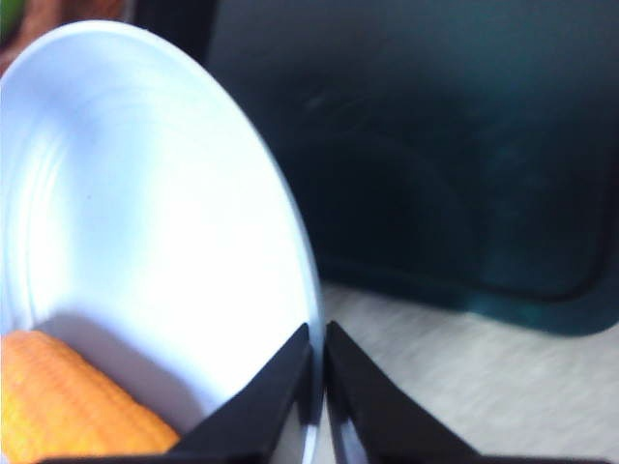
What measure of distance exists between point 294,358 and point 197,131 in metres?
0.089

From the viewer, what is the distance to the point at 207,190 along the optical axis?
15.5 centimetres

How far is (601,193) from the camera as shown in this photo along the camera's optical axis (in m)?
0.145

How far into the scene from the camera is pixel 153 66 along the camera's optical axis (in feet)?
0.473

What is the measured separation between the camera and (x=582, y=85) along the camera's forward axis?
0.488 ft

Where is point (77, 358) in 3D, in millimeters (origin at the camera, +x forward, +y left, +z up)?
(183, 100, -53)

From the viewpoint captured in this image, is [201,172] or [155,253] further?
[155,253]

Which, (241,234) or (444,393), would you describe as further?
(444,393)

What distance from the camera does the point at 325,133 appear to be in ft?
0.659

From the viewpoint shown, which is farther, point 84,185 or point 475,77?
point 84,185

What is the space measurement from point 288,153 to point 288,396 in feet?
0.487

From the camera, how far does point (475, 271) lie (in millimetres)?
165

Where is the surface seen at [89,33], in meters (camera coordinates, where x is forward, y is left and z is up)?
(0.147, 0.077, 0.067)

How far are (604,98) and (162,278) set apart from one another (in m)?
0.172

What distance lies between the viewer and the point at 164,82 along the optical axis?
0.148 metres

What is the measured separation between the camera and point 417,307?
0.180m

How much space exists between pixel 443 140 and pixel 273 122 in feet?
0.282

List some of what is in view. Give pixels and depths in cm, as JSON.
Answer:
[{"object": "plate", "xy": [146, 222], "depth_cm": 17.5}, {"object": "corn", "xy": [68, 396], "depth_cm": 15.8}]
